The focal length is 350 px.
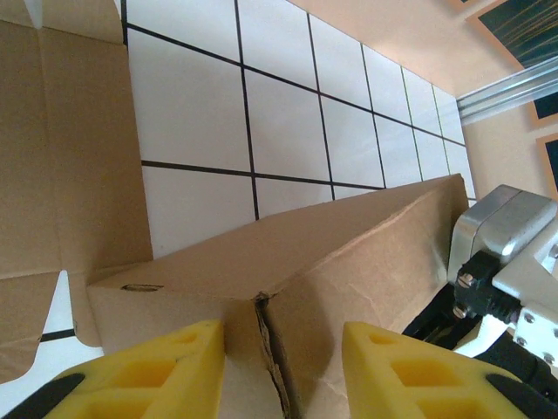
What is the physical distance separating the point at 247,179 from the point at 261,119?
0.199 ft

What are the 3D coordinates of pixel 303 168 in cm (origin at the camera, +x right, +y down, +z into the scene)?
(2.5, -4.1, 33.0)

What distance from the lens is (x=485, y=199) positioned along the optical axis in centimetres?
15.5

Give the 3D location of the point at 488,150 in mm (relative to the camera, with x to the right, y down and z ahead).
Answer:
(393, -113, 635)

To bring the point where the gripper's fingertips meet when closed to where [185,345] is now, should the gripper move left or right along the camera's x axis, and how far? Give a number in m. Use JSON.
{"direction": "left", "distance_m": 0.022}

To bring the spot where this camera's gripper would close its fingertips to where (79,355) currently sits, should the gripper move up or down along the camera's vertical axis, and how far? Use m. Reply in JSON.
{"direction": "down", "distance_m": 0.044}

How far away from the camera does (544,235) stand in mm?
143

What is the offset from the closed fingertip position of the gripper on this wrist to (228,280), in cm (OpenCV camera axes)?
(-1.7, -1.2, 1.5)

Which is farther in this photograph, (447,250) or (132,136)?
(132,136)

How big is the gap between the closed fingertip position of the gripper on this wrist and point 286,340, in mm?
8

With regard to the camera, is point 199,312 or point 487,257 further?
point 487,257

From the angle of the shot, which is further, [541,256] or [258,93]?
[258,93]

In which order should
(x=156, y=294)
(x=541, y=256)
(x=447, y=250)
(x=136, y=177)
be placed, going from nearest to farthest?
(x=156, y=294), (x=541, y=256), (x=447, y=250), (x=136, y=177)

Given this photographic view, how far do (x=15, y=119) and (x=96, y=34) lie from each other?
0.076 metres

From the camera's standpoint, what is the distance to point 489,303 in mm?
145

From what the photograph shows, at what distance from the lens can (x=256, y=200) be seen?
0.285 m

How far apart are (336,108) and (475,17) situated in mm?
225

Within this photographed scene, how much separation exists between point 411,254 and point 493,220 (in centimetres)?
3.9

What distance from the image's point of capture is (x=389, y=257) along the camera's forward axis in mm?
127

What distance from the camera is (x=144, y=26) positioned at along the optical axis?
24.8cm

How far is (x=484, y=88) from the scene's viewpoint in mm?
614

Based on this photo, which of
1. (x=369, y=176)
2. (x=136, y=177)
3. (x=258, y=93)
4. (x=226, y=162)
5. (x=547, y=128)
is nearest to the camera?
(x=136, y=177)

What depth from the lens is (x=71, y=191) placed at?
0.196 meters

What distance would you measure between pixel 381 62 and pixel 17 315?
0.484m

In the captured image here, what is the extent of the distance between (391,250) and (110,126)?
0.607 ft

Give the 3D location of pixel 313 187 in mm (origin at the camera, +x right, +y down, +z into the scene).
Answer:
(35, -23, 335)

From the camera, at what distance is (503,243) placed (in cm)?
13.5
